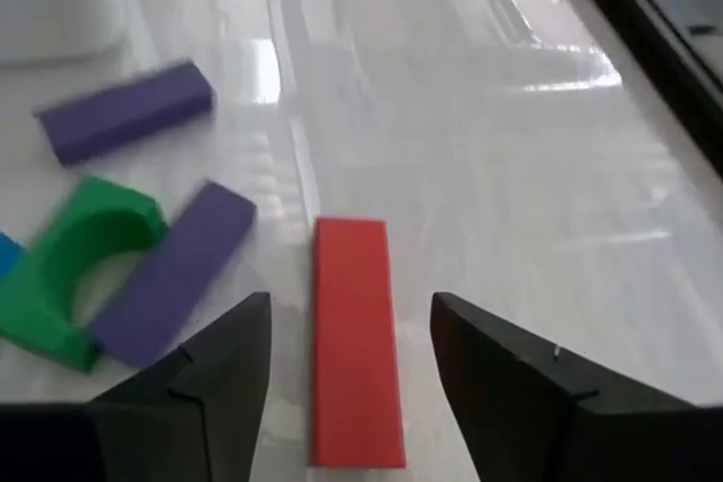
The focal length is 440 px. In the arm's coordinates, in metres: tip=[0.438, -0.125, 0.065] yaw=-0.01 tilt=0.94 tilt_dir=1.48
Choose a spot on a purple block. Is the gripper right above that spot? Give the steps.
Purple block: at (137, 326)
Where the gripper would land: (320, 377)
Error right in the image ~ -0.063 m
Error up in the image ~ 0.014 m
Image right, in the arm's axes = (cos(yaw), sin(yaw)) = (cos(-0.01), sin(-0.01)) = (1.000, -0.010)
Image up, in the arm's axes = (-sin(yaw), cos(yaw)) = (0.010, 1.000)
Move = error right * image right + error up * image up = -0.063 * (1.000, -0.010) + 0.014 * (0.010, 1.000) = (-0.063, 0.015) m
New position = tip + move = (0.438, -0.125) + (-0.063, 0.015) = (0.375, -0.110) m
Distance to move = sqrt((-0.063)**2 + 0.015**2) = 0.065 m
Lined up (within 0.02 m)? 0.065 >= 0.02, so no
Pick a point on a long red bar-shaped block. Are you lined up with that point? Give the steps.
Long red bar-shaped block: at (356, 396)
Where the gripper would land: (320, 377)
Error right in the image ~ 0.013 m
Error up in the image ~ -0.007 m
Image right, in the arm's axes = (cos(yaw), sin(yaw)) = (cos(-0.01), sin(-0.01)) = (1.000, -0.010)
Image up, in the arm's axes = (-sin(yaw), cos(yaw)) = (0.010, 1.000)
Move = error right * image right + error up * image up = 0.013 * (1.000, -0.010) + (-0.007) * (0.010, 1.000) = (0.013, -0.007) m
New position = tip + move = (0.438, -0.125) + (0.013, -0.007) = (0.451, -0.132) m
Distance to move = sqrt(0.013**2 + (-0.007)**2) = 0.015 m
Lined up (within 0.02 m)? 0.015 < 0.02, so yes
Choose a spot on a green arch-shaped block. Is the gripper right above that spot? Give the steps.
Green arch-shaped block: at (107, 222)
Where the gripper would land: (320, 377)
Error right in the image ~ -0.078 m
Error up in the image ~ 0.048 m
Image right, in the arm's axes = (cos(yaw), sin(yaw)) = (cos(-0.01), sin(-0.01)) = (1.000, -0.010)
Image up, in the arm's axes = (-sin(yaw), cos(yaw)) = (0.010, 1.000)
Move = error right * image right + error up * image up = -0.078 * (1.000, -0.010) + 0.048 * (0.010, 1.000) = (-0.078, 0.049) m
New position = tip + move = (0.438, -0.125) + (-0.078, 0.049) = (0.360, -0.076) m
Distance to move = sqrt((-0.078)**2 + 0.049**2) = 0.092 m
Lined up (within 0.02 m)? 0.092 >= 0.02, so no
